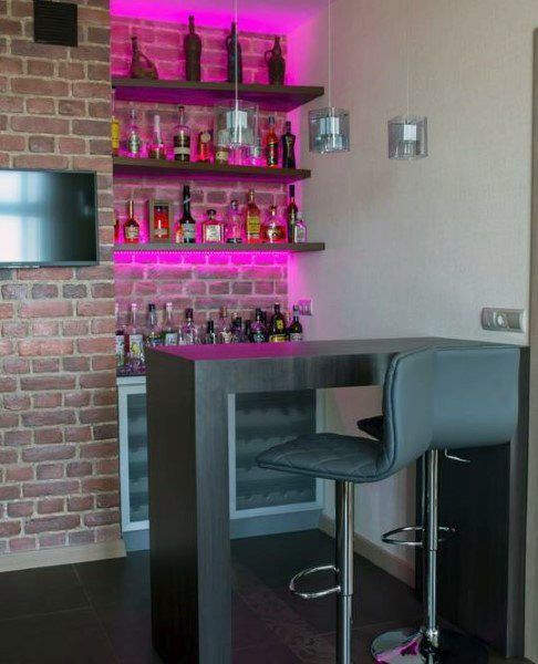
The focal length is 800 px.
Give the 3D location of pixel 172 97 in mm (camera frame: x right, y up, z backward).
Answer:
(-499, 1206, -4102)

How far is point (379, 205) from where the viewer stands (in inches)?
140

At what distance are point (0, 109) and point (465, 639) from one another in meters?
2.83

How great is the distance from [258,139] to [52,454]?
174cm

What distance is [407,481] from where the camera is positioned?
3.39m

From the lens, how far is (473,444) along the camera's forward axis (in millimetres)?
2529

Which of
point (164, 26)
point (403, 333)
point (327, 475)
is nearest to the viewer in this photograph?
point (327, 475)

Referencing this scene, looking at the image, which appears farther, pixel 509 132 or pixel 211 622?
pixel 509 132

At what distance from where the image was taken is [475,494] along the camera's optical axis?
284 centimetres

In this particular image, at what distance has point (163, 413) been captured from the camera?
2529mm

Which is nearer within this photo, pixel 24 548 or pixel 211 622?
pixel 211 622

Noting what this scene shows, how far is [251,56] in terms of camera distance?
4.35 meters

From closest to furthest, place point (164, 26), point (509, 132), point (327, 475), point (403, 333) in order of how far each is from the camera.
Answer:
point (327, 475)
point (509, 132)
point (403, 333)
point (164, 26)

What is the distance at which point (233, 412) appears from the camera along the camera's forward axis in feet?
12.8

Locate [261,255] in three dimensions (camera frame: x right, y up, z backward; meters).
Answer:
(-0.04, 0.43, -4.46)

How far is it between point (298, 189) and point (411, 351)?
241 centimetres

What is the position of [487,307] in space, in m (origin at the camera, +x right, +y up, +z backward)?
(0.78, 0.09, -2.84)

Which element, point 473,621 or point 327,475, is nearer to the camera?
point 327,475

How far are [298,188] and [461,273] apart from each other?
163cm

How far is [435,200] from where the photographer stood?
10.3ft

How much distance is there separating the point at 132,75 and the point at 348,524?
2693 mm

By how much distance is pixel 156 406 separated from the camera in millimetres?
2602

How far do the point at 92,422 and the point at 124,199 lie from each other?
3.96ft
